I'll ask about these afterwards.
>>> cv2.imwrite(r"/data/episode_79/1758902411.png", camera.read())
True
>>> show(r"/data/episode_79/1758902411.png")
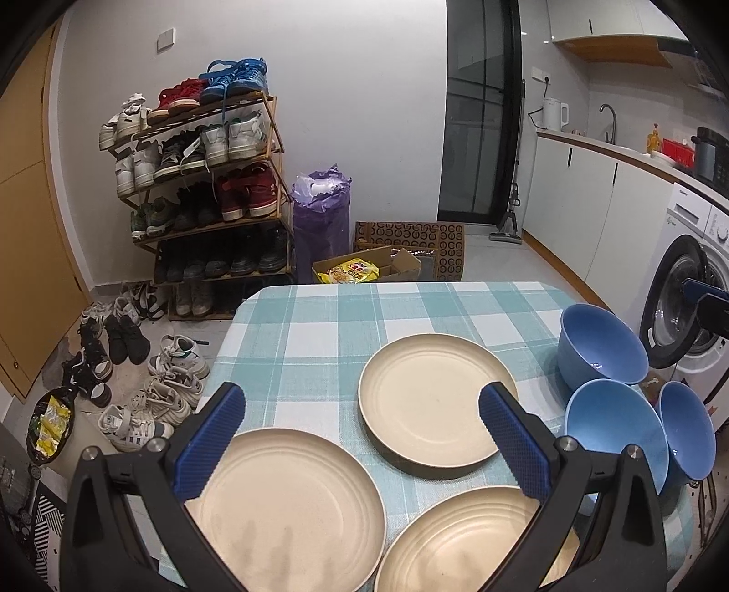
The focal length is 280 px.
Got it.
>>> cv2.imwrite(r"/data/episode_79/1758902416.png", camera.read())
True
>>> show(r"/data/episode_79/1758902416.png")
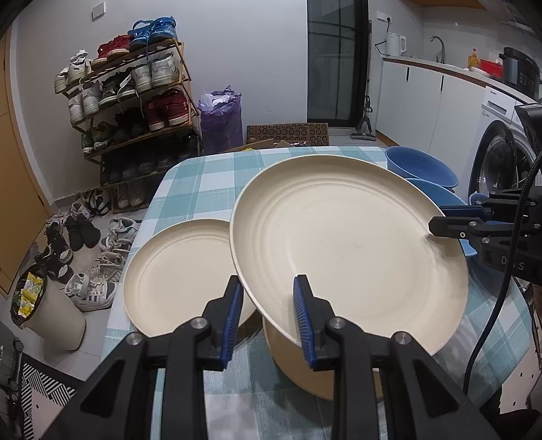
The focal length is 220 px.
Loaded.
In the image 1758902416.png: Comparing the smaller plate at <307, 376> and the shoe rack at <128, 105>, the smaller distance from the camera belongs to the smaller plate.
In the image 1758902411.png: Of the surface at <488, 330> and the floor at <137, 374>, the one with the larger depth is the floor at <137, 374>.
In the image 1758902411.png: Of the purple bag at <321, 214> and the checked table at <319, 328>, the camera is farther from the purple bag.
